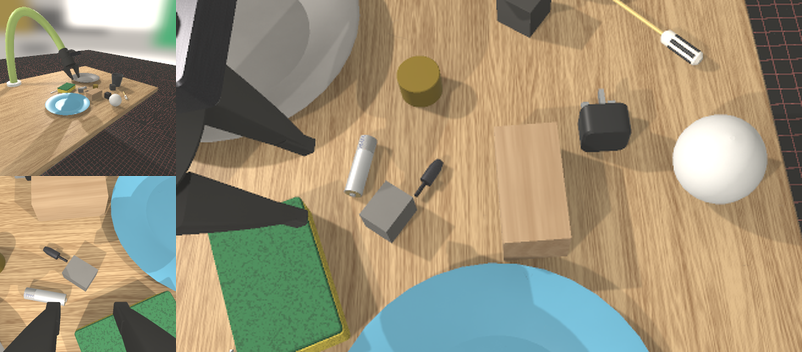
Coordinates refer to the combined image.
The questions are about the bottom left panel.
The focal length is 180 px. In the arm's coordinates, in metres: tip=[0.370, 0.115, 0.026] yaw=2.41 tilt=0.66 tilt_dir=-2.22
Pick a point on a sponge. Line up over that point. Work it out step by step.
Sponge: pixel (151, 308)
Spot straight below the gripper: (84, 311)
Gap right in the picture ≈ 0.067 m
Gap up in the picture ≈ 0.002 m
Picture right, in the arm's axes = (cos(yaw), sin(yaw)) = (cos(2.41), sin(2.41)) = (-0.744, 0.668)
Picture up, in the arm's axes = (-sin(yaw), cos(yaw)) = (-0.668, -0.744)
Move = gap right · picture right + gap up · picture up = 0.067 · (-0.744, 0.668) + 0.002 · (-0.668, -0.744) = (-0.051, 0.043) m
Goal = tip + move = (0.370, 0.115) + (-0.051, 0.043) = (0.319, 0.158) m
Length of the move = √((-0.051)² + 0.043²) = 0.067 m
Lined up before moving (within 0.02 m)? 0.067 ≥ 0.02, so no
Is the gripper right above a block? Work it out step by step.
Block: pixel (80, 272)
Spot straight below the gripper: (84, 311)
Gap right in the picture ≈ -0.006 m
Gap up in the picture ≈ 0.042 m
Picture right, in the arm's axes = (cos(yaw), sin(yaw)) = (cos(2.41), sin(2.41)) = (-0.744, 0.668)
Picture up, in the arm's axes = (-sin(yaw), cos(yaw)) = (-0.668, -0.744)
Move = gap right · picture right + gap up · picture up = -0.006 · (-0.744, 0.668) + 0.042 · (-0.668, -0.744) = (-0.024, -0.035) m
Goal = tip + move = (0.370, 0.115) + (-0.024, -0.035) = (0.346, 0.080) m
Length of the move = √((-0.024)² + (-0.035)²) = 0.042 m
Lined up (within 0.02 m)? 0.042 ≥ 0.02, so no
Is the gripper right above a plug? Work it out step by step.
Plug: pixel (53, 253)
Spot straight below the gripper: (84, 311)
Gap right in the picture ≈ -0.038 m
Gap up in the picture ≈ 0.072 m
Picture right, in the arm's axes = (cos(yaw), sin(yaw)) = (cos(2.41), sin(2.41)) = (-0.744, 0.668)
Picture up, in the arm's axes = (-sin(yaw), cos(yaw)) = (-0.668, -0.744)
Move = gap right · picture right + gap up · picture up = -0.038 · (-0.744, 0.668) + 0.072 · (-0.668, -0.744) = (-0.020, -0.079) m
Goal = tip + move = (0.370, 0.115) + (-0.020, -0.079) = (0.350, 0.036) m
Length of the move = √((-0.020)² + (-0.079)²) = 0.081 m
Lined up (within 0.02 m)? 0.081 ≥ 0.02, so no
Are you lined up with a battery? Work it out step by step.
Battery: pixel (44, 296)
Spot straight below the gripper: (84, 311)
Gap right in the picture ≈ -0.047 m
Gap up in the picture ≈ 0.017 m
Picture right, in the arm's axes = (cos(yaw), sin(yaw)) = (cos(2.41), sin(2.41)) = (-0.744, 0.668)
Picture up, in the arm's axes = (-sin(yaw), cos(yaw)) = (-0.668, -0.744)
Move = gap right · picture right + gap up · picture up = -0.047 · (-0.744, 0.668) + 0.017 · (-0.668, -0.744) = (0.024, -0.044) m
Goal = tip + move = (0.370, 0.115) + (0.024, -0.044) = (0.394, 0.071) m
Length of the move = √(0.024² + (-0.044)²) = 0.050 m
Lined up (within 0.02 m)? 0.050 ≥ 0.02, so no
